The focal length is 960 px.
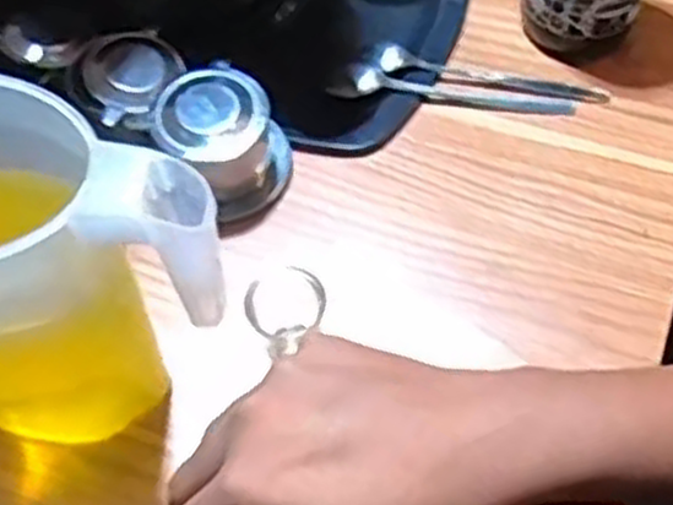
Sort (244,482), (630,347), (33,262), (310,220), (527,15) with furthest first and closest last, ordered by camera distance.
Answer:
1. (527,15)
2. (310,220)
3. (630,347)
4. (33,262)
5. (244,482)

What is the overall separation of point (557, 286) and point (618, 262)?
42 mm

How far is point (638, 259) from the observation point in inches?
23.33

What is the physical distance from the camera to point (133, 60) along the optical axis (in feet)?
2.089

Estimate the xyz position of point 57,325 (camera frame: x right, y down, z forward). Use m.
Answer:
(-0.136, 0.036, 0.472)

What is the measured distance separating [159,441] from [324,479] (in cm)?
24.7

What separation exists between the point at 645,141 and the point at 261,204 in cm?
26.2

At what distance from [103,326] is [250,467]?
18.4cm

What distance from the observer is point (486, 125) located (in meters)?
0.652

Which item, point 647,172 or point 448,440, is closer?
point 448,440

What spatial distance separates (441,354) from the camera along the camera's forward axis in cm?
56.8

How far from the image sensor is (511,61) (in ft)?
2.240

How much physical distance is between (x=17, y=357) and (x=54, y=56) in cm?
25.1

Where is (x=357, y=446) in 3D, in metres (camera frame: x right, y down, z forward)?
(0.007, 0.066, 0.328)

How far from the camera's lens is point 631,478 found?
1.097ft

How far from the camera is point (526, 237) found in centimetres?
61.0

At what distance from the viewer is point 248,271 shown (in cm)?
59.6

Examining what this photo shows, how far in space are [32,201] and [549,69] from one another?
379 mm

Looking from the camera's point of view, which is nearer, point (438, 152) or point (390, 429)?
point (390, 429)

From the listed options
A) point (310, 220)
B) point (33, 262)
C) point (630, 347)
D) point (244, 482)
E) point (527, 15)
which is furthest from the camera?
point (527, 15)

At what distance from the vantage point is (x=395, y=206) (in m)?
0.619

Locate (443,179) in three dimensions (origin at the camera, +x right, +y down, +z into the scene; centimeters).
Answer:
(7.1, -4.8, 63.3)

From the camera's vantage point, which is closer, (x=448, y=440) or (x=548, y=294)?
(x=448, y=440)
